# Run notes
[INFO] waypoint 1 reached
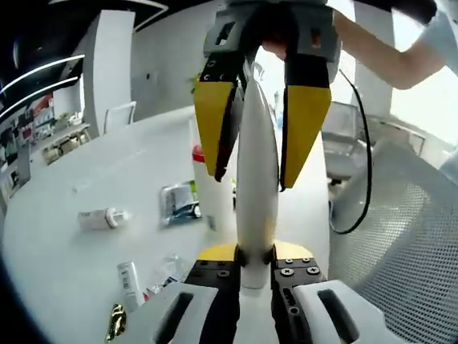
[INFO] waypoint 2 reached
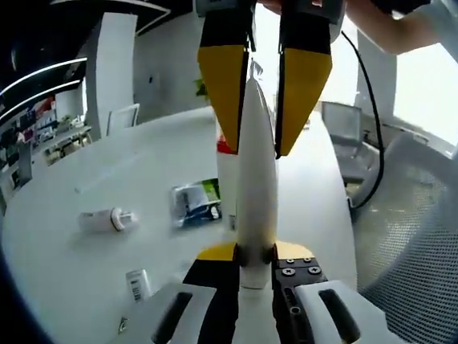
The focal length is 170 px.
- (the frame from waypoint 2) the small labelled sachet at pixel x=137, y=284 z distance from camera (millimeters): 123
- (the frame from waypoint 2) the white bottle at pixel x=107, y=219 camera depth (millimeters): 206
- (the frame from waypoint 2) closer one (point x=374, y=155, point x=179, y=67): point x=374, y=155
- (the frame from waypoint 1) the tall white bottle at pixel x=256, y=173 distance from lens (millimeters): 76
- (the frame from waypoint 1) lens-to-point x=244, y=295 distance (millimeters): 154
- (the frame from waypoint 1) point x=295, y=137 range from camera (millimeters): 65
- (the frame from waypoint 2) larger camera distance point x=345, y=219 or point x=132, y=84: point x=132, y=84
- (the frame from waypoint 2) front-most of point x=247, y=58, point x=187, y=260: point x=247, y=58
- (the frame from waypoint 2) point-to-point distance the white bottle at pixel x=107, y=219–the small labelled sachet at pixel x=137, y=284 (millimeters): 132
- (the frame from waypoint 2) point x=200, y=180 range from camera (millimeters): 349
